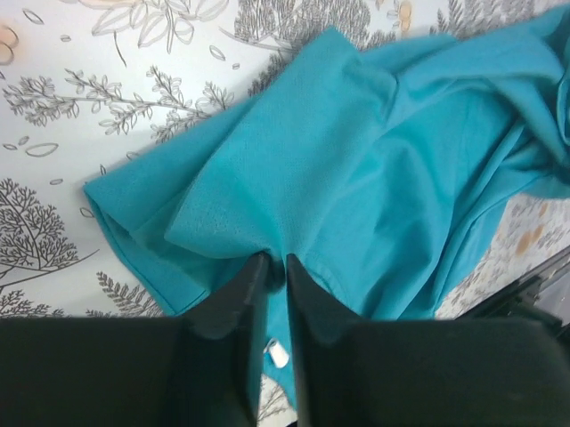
I need to know whether the teal cloth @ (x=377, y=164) is less than 7 cm from the hand's fingertips.
A: No B: Yes
A
